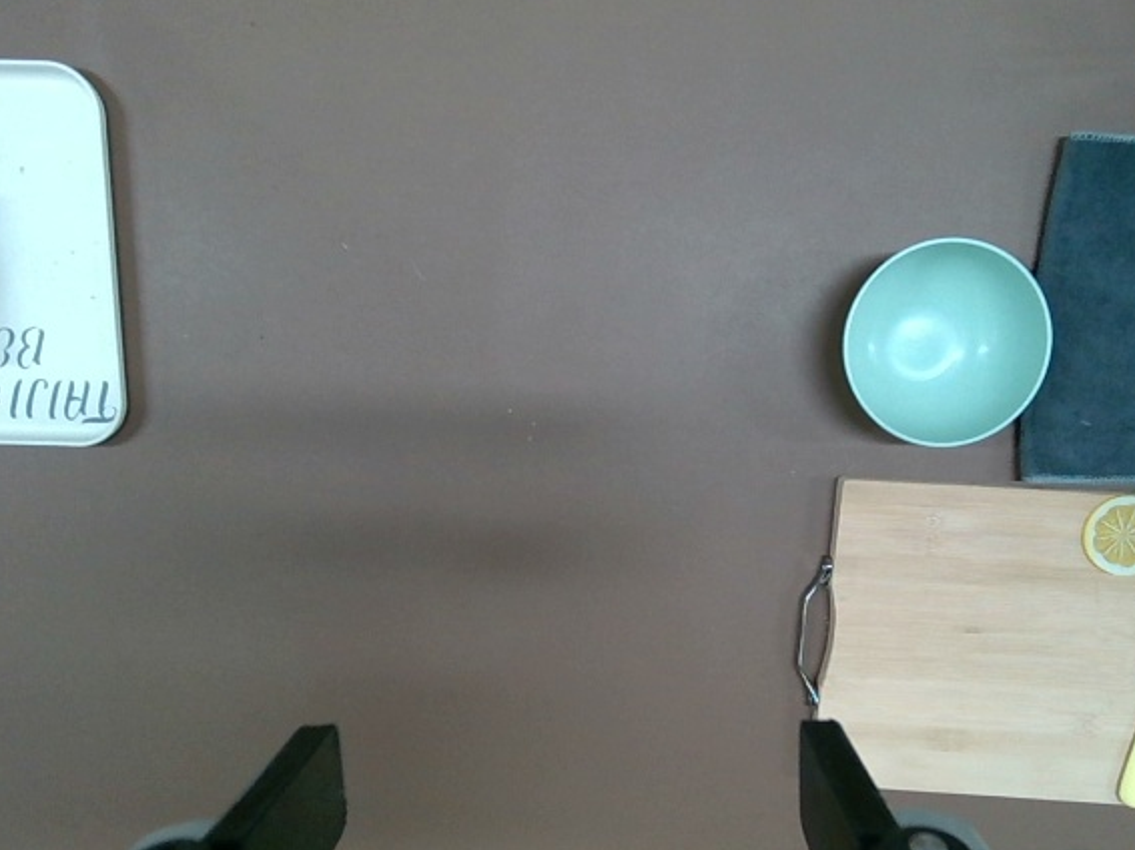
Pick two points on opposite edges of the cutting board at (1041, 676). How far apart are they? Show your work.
Actual size ≈ 23.4 cm
Edges: (1034, 796), (1054, 490)
Size in the image = sqrt((1054 - 1034)^2 + (796 - 490)^2) = 307 px
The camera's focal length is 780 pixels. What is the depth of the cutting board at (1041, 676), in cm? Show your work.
Distance from the camera = focal length * actual size / size in the image = 780 * 23.4 / 307 = 59.5 cm
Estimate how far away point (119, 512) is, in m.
0.579
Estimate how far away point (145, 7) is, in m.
0.528
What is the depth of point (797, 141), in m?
0.529
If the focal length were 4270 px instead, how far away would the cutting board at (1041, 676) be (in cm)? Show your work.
Distance from the camera = focal length * actual size / size in the image = 4270 * 23.4 / 307 = 325.5 cm
